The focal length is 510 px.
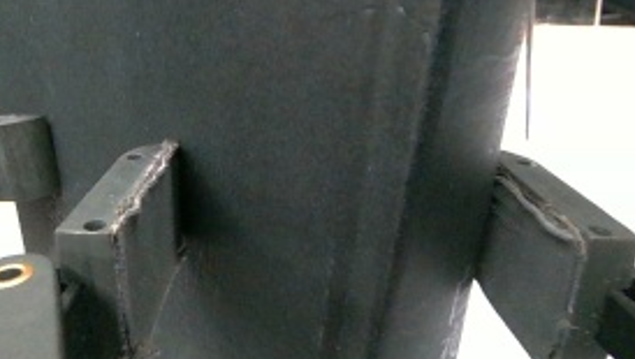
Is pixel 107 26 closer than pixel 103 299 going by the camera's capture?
No

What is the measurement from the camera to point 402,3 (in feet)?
0.200

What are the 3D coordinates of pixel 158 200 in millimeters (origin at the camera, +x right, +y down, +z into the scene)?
(-26, 3, 81)

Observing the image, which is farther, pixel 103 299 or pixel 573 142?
pixel 573 142

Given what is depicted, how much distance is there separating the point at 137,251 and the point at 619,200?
26.3 centimetres

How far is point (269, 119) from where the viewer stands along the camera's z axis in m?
0.076

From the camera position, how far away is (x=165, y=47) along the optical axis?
0.283 ft

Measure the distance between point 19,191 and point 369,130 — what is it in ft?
0.355

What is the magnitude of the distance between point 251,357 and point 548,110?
304 mm

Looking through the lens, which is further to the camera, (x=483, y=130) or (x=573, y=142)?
(x=573, y=142)

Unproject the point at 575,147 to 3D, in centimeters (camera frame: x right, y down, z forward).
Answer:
(15.1, -1.9, 30.5)

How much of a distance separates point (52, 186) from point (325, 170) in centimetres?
9.4

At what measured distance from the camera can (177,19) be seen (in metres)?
0.083

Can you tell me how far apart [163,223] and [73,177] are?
0.062 meters

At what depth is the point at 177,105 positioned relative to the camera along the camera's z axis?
8.8 centimetres

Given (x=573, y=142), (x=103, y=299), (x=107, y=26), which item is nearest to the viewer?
(x=103, y=299)

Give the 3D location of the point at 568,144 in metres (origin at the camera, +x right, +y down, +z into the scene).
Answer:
(0.148, -0.021, 0.307)

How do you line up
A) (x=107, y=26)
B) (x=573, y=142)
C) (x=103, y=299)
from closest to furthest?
(x=103, y=299)
(x=107, y=26)
(x=573, y=142)

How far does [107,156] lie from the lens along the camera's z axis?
0.356ft

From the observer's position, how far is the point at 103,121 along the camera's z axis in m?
0.105

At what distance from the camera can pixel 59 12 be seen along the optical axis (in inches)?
4.17

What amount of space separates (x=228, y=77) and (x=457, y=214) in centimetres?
4.1

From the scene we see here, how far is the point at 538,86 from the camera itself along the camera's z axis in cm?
36.1
